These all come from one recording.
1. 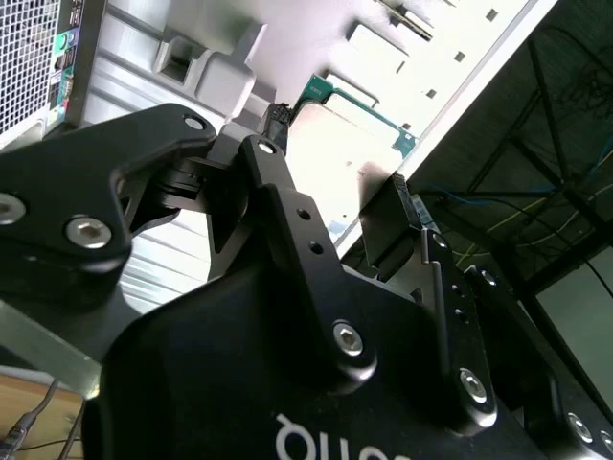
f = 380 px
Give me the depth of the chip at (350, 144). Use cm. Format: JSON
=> {"value_cm": 14.2}
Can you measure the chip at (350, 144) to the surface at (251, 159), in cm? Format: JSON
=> {"value_cm": 5.2}
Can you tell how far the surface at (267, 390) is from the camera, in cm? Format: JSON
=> {"value_cm": 6.2}
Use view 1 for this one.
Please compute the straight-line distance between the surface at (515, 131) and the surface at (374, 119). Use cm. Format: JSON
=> {"value_cm": 130.3}
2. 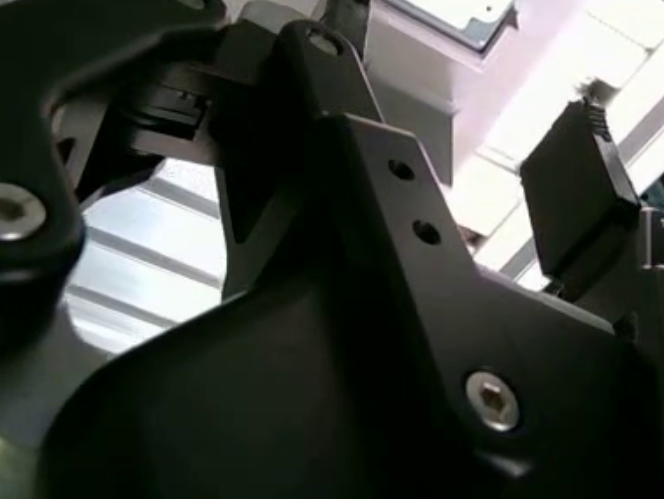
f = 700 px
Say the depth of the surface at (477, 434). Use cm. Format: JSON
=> {"value_cm": 6.4}
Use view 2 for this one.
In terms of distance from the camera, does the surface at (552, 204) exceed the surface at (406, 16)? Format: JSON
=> {"value": false}
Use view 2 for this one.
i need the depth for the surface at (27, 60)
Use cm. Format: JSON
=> {"value_cm": 8.3}
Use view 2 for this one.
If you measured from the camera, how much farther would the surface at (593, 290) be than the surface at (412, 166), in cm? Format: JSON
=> {"value_cm": 2.5}
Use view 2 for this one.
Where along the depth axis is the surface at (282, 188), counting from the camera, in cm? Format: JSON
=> {"value_cm": 10.5}
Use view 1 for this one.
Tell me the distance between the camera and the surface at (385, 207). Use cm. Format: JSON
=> {"value_cm": 14.9}
